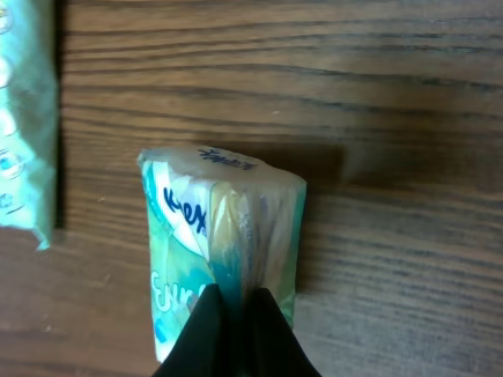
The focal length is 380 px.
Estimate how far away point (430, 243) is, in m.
0.120
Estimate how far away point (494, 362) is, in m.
0.120
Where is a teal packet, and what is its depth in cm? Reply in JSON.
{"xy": [226, 200], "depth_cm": 8.1}
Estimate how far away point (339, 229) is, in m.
0.130
